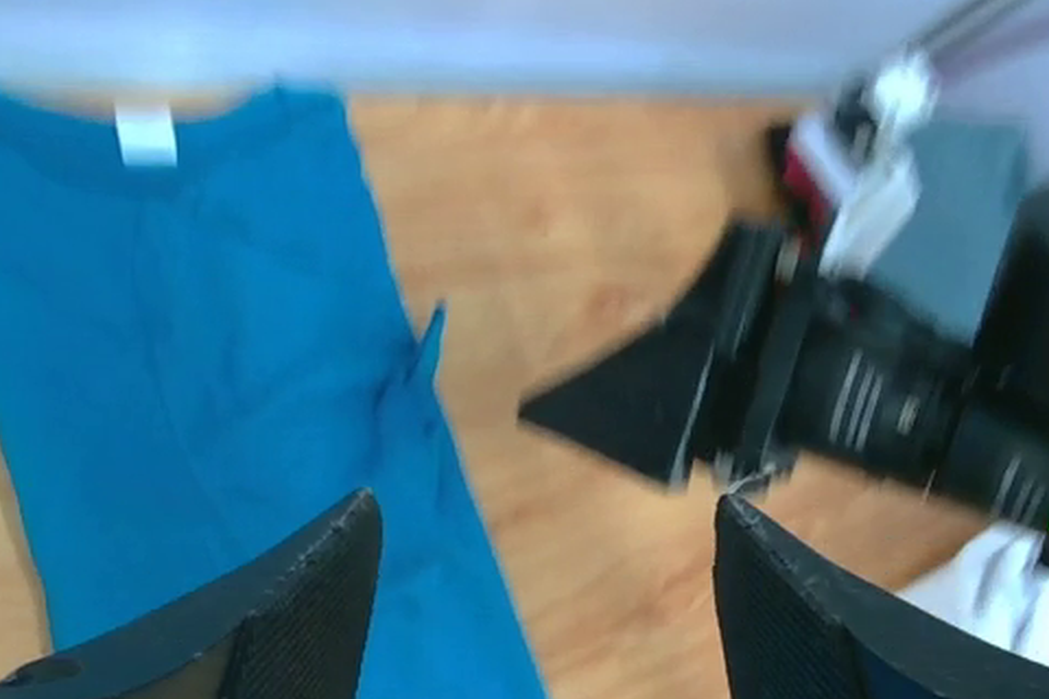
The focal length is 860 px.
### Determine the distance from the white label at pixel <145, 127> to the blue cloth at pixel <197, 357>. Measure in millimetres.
I'd say 125 millimetres.

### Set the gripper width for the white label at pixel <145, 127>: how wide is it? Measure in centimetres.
About 2.5 centimetres, judging by the image.

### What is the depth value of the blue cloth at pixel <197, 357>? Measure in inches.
Its depth is about 15.9 inches.

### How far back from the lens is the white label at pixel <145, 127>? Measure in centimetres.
42.6 centimetres from the camera.

